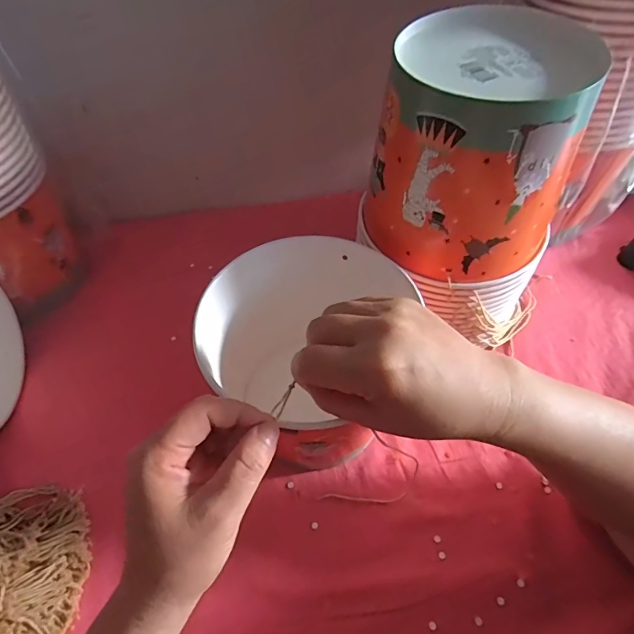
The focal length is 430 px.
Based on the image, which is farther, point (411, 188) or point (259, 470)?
point (411, 188)

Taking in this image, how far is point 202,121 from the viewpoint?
0.507m

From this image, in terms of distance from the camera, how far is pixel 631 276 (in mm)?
505

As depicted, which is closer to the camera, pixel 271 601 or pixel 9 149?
pixel 271 601

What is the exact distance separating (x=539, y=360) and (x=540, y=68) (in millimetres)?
261

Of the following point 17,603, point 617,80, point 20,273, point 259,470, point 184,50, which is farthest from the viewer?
point 184,50

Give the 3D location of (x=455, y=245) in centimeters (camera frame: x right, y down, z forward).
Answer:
(10.0, -5.1, 32.2)

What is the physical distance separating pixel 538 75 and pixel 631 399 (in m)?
0.301

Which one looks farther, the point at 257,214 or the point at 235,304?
the point at 257,214

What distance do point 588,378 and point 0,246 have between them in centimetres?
57.3

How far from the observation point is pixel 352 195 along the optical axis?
0.487 meters

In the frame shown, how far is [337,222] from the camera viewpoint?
493 mm

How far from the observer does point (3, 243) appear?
401 mm

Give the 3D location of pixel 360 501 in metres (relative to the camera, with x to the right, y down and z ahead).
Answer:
(0.036, 0.155, 0.355)

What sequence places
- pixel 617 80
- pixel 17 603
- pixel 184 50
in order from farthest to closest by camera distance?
pixel 184 50 > pixel 617 80 > pixel 17 603

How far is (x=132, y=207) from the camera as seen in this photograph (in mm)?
515

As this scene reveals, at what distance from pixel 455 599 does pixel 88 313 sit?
452 millimetres

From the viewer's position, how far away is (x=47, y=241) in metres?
0.448

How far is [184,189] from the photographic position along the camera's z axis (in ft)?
1.721

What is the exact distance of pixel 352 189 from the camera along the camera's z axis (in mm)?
487

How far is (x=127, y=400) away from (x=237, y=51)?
0.398m

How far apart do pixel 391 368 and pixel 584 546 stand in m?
0.262

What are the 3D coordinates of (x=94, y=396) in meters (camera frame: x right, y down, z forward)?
(-0.240, 0.086, 0.453)
